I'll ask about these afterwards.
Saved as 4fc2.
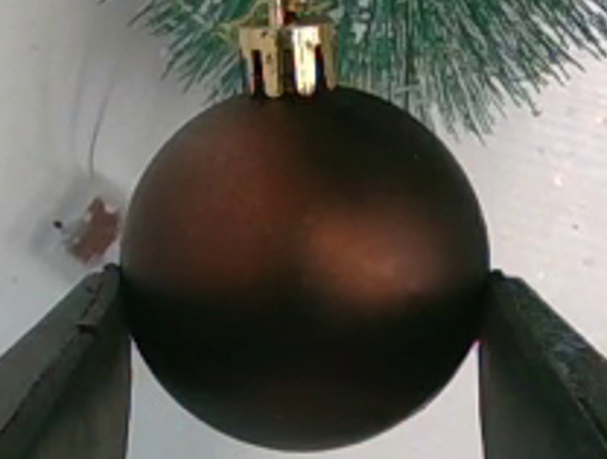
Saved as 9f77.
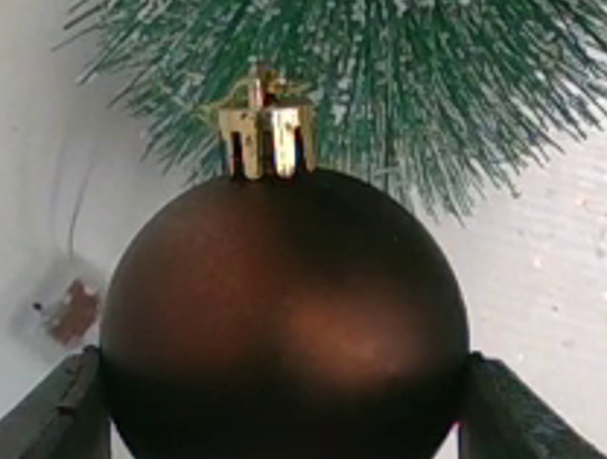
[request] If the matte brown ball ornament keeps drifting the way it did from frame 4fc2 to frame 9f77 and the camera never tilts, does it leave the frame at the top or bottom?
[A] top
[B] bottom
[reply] [B]
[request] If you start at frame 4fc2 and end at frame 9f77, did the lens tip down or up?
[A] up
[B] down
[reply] [A]
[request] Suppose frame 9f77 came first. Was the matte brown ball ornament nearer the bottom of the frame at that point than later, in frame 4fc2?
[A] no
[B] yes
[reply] [B]
